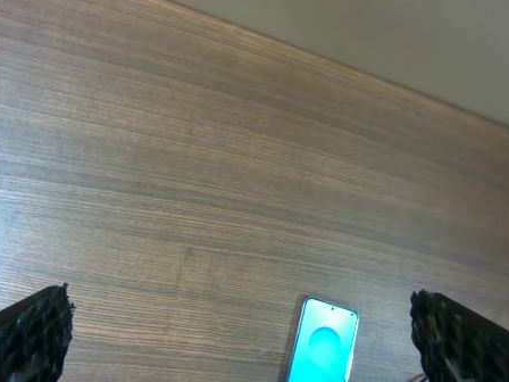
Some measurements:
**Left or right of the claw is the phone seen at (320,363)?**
right

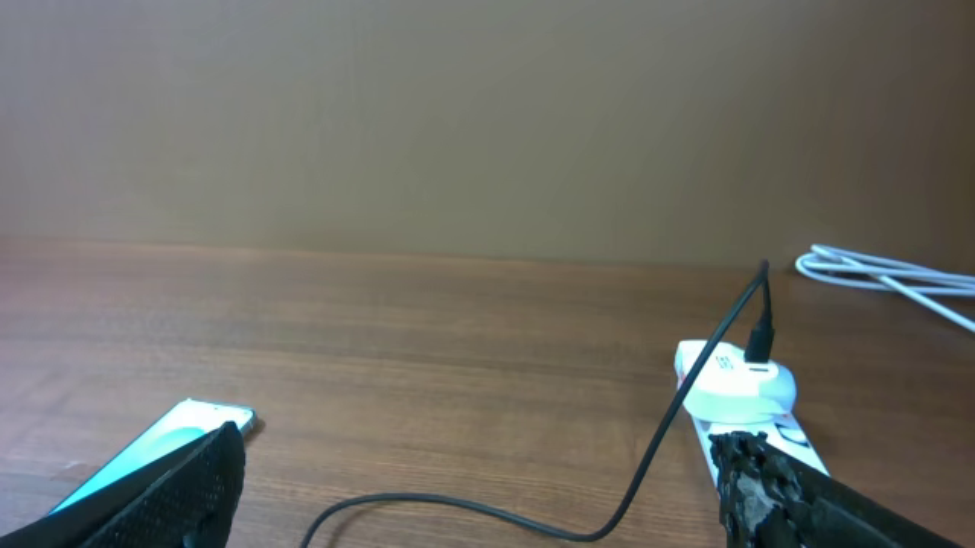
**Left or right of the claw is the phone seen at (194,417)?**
left

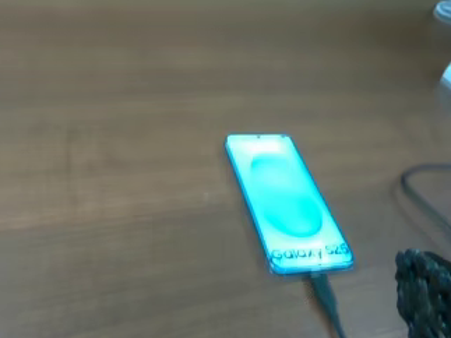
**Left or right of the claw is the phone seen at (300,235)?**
right

